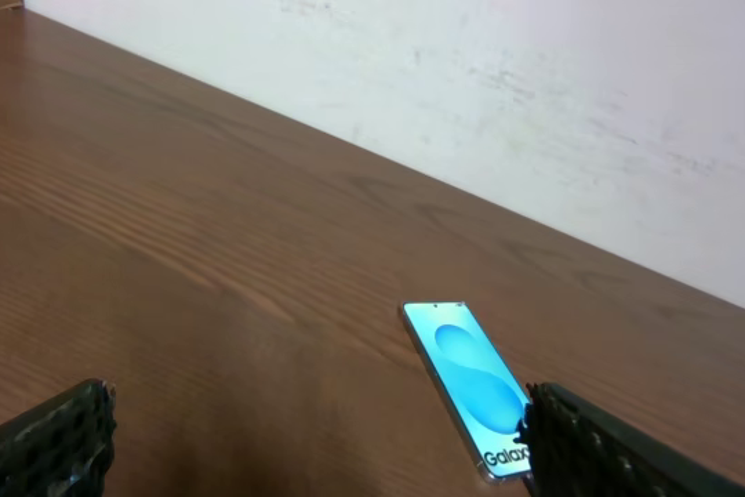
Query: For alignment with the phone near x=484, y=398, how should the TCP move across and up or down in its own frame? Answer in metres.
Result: right: 0.120 m, then down: 0.164 m
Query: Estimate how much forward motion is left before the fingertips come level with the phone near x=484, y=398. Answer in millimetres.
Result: about 169 mm
